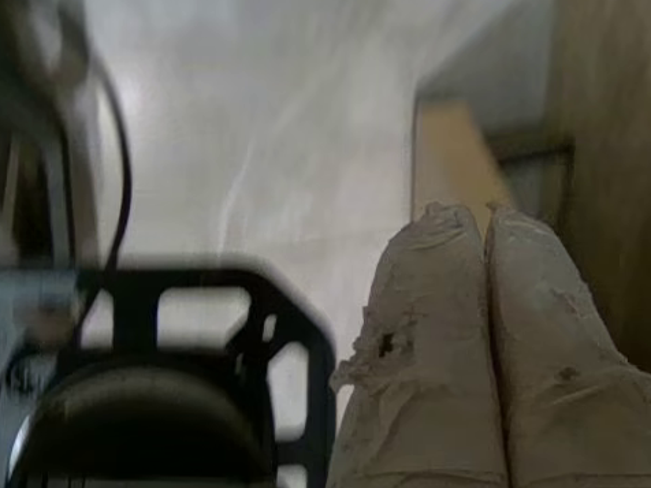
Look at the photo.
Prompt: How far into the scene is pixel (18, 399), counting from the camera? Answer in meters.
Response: ~0.307 meters

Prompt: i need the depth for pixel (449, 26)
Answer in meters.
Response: ~0.733 meters

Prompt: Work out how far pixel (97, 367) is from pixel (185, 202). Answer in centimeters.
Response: ~49.6 centimeters

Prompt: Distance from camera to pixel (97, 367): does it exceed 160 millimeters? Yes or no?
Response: Yes

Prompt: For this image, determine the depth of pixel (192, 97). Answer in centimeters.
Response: ~73.6 centimeters

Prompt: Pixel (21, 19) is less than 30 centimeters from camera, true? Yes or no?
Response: No

